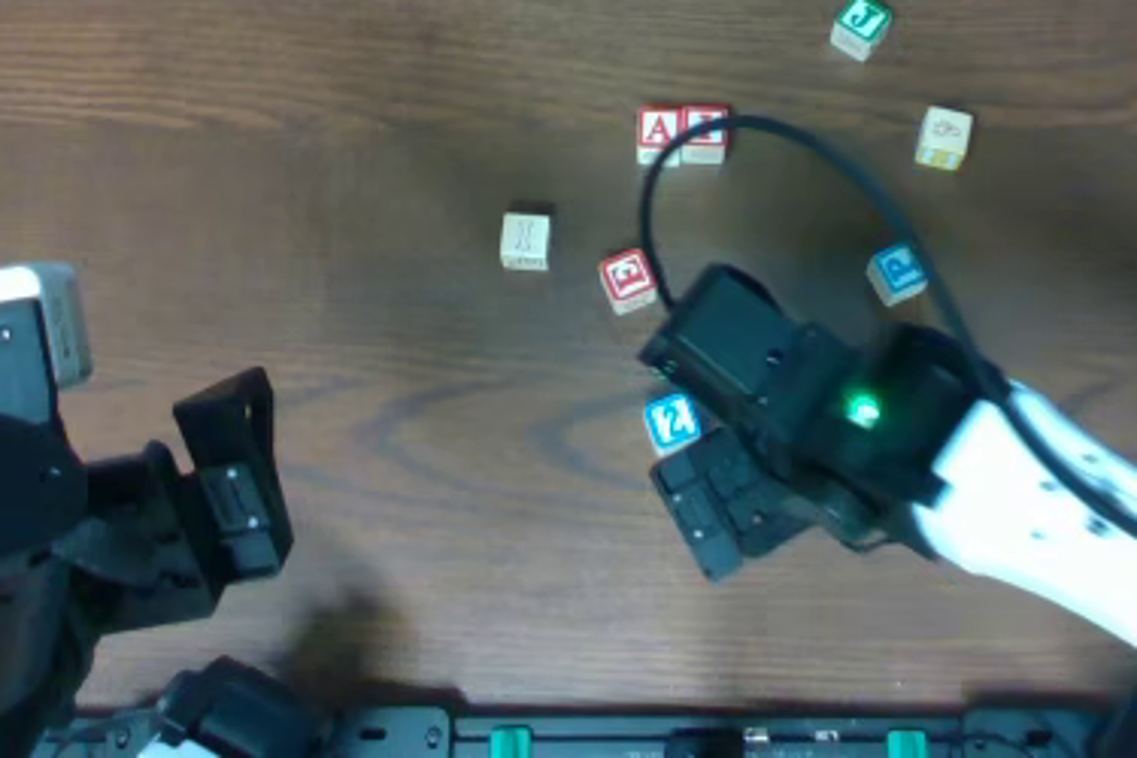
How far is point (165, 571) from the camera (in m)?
0.460
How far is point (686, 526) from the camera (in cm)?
70.3
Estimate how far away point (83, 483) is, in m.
0.358
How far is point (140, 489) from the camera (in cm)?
44.6
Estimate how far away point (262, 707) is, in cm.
69.4
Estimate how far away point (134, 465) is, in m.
0.443
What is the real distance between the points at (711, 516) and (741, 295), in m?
0.168
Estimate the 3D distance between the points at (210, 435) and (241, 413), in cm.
1.4
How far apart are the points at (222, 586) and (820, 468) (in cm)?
21.9
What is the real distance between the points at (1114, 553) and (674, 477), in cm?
28.3
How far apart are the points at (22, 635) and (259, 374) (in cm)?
18.7
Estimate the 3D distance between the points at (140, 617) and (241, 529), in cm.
4.3
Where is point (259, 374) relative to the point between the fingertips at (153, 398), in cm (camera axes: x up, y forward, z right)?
1.2, -1.8, 4.7
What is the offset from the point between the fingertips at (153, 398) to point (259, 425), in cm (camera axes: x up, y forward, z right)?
-0.7, -2.2, 4.9
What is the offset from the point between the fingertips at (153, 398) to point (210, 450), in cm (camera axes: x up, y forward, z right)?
-0.7, -7.7, 4.8
